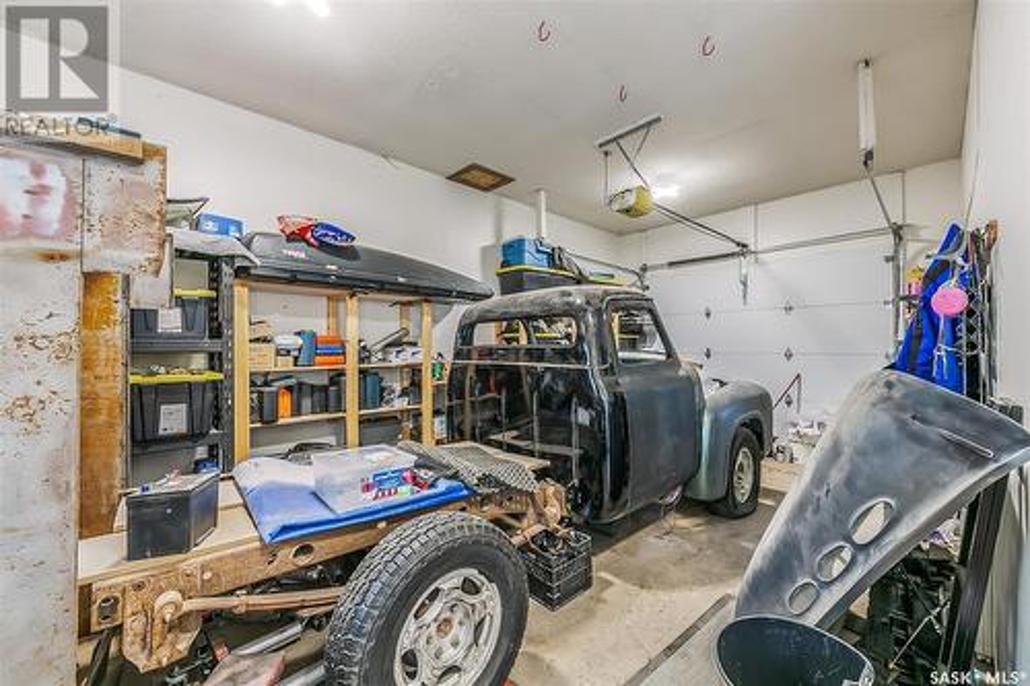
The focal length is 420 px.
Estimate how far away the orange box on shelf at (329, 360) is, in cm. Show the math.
Opposite edges: (314, 360), (345, 360)
Real span: about 27.9 cm
Apparent span = 345 - 314 = 31 px
Depth = focal length * real span / apparent span = 420 * 27.9 / 31 = 378.0 cm
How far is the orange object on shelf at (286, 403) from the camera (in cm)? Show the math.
Opposite edges: (285, 387), (285, 419)
Real span: about 26.3 cm
Apparent span = 419 - 387 = 32 px
Depth = focal length * real span / apparent span = 420 * 26.3 / 32 = 345.2 cm
